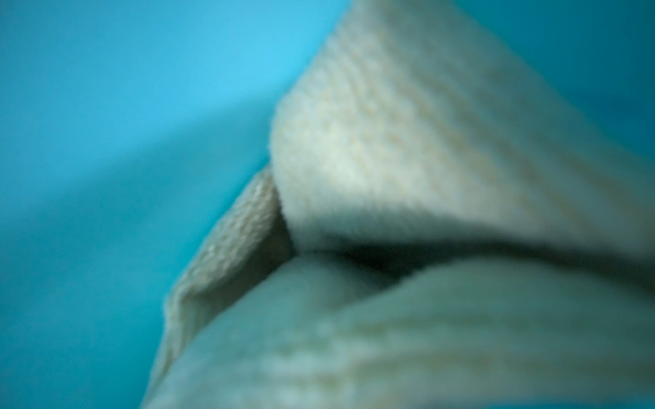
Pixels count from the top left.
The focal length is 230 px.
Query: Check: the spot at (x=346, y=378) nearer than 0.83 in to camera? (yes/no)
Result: No
